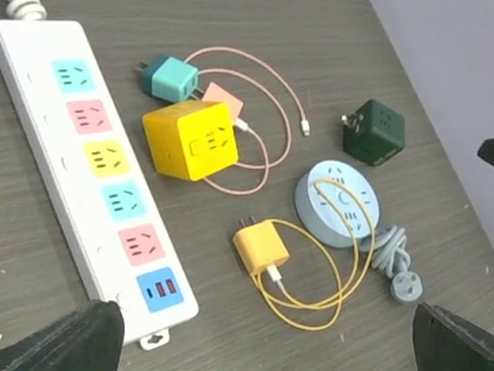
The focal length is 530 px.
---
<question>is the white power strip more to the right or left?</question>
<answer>left</answer>
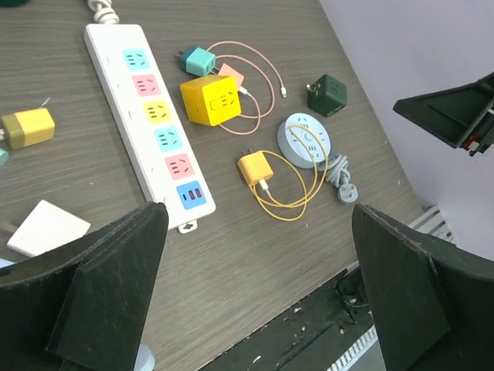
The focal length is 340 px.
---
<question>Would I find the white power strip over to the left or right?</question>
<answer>left</answer>
